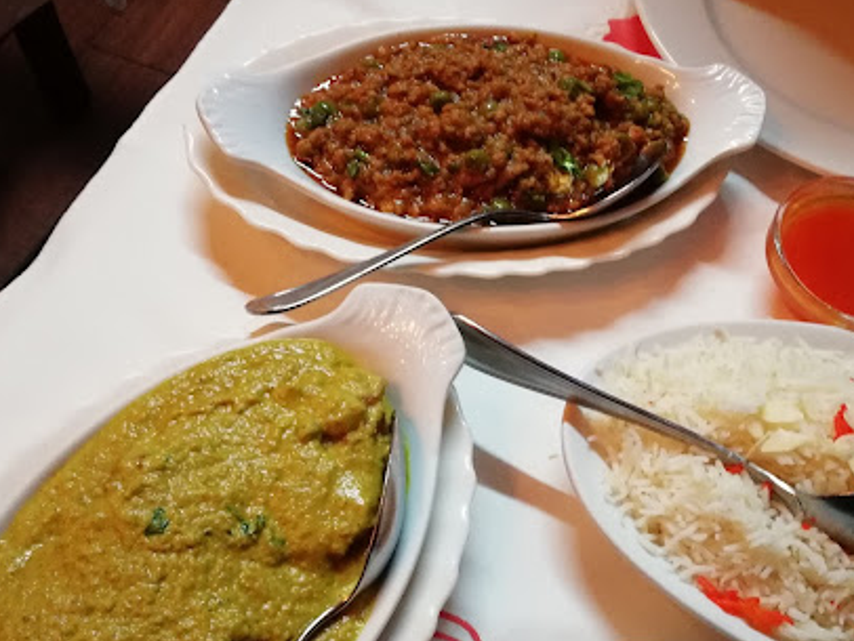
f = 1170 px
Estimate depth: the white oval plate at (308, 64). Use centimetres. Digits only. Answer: 49.2
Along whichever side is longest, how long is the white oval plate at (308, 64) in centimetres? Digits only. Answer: 23.2
